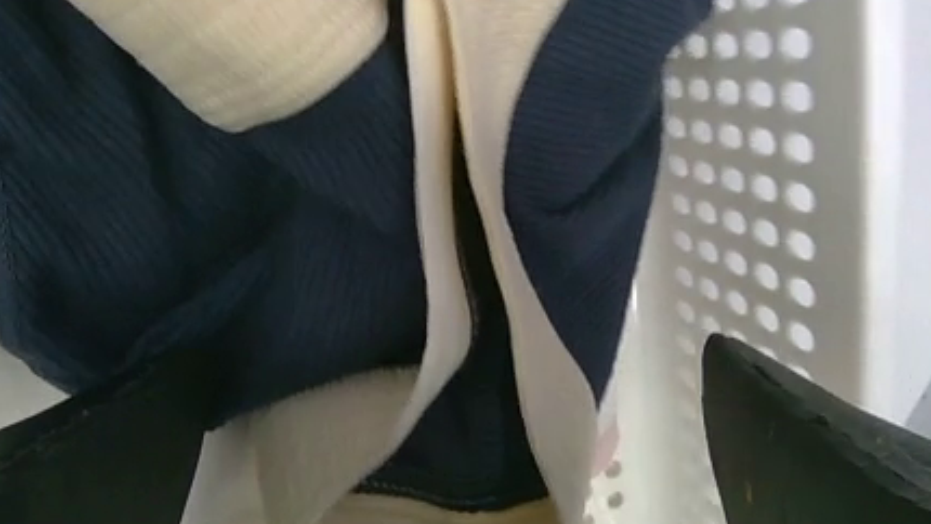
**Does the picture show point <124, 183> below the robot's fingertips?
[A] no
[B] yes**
A

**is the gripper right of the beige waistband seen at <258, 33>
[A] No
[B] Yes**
B

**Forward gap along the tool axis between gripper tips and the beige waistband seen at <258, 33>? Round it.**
2 centimetres

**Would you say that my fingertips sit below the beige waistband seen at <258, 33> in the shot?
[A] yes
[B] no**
A

